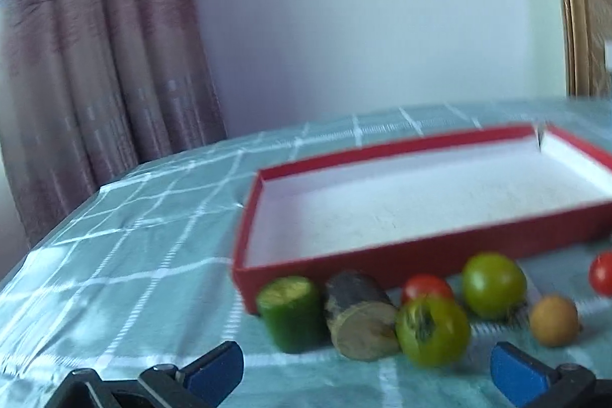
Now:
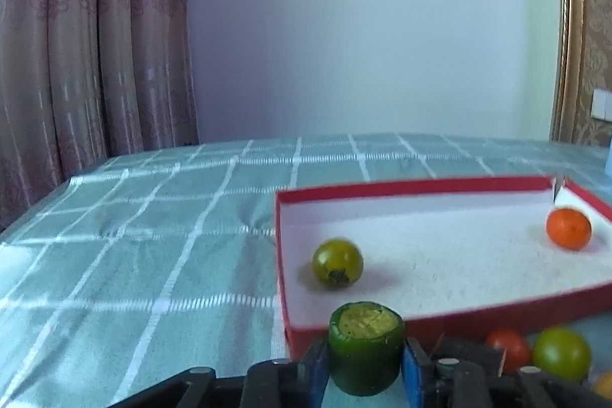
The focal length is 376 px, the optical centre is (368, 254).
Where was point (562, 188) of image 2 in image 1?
[545, 132]
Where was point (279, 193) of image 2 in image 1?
[261, 171]
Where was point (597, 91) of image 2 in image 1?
[608, 43]
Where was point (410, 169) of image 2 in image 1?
[403, 137]
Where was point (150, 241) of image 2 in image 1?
[160, 226]
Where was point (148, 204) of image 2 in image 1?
[163, 198]
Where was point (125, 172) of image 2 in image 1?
[148, 175]
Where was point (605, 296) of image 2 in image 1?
[564, 227]
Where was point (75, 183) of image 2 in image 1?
[105, 191]
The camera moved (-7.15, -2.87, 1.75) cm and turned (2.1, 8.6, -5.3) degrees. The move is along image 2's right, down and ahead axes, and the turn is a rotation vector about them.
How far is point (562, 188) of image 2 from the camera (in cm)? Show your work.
In image 1: (545, 132)
Lens distortion: too large to triangulate
Depth: about 39.7 cm
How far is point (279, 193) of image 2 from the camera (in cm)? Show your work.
In image 1: (261, 171)
Lens distortion: small
Corrected for the turn = (261, 171) rotated by (-2.1, -8.6, 5.3) degrees = (206, 169)
Disparity in x = 206 - 279 = -73 px
Pixels from centre = 206 - 368 = -162 px
Depth = (focal length * move right - pixels from centre * move ahead) / disparity = (376 * (-7.15) - (-162) * 1.75) / (-73) = (-2688.4 - (-283.5)) / (-73) = -2404.9 / (-73) = 32.9 cm
